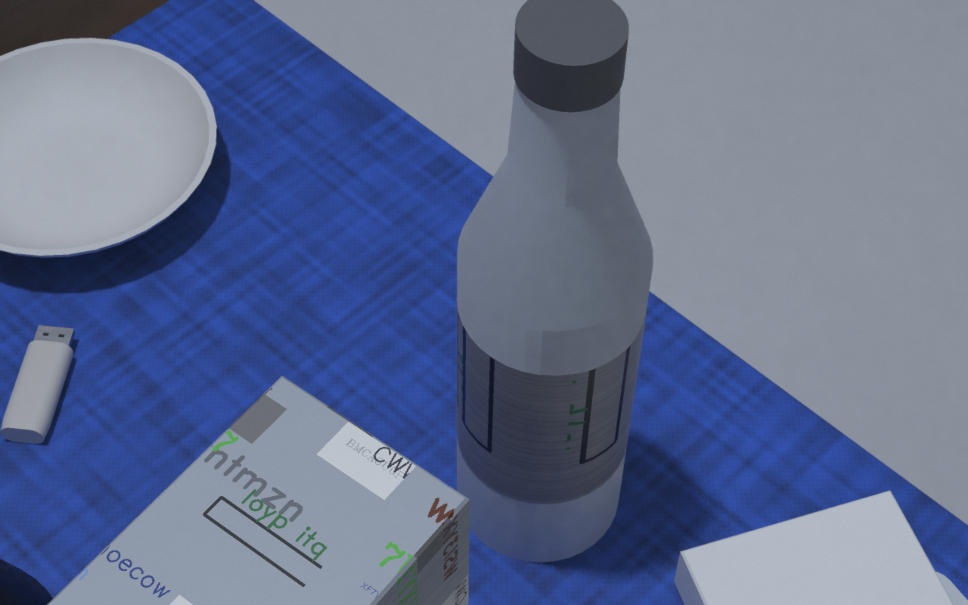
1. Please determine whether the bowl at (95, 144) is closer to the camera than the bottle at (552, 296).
No
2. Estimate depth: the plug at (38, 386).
Around 64.3 centimetres
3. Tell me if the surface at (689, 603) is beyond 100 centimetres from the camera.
No
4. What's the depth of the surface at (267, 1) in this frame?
Around 205.3 centimetres
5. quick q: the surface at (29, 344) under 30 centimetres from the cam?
No
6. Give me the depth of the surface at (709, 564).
Around 58.5 centimetres
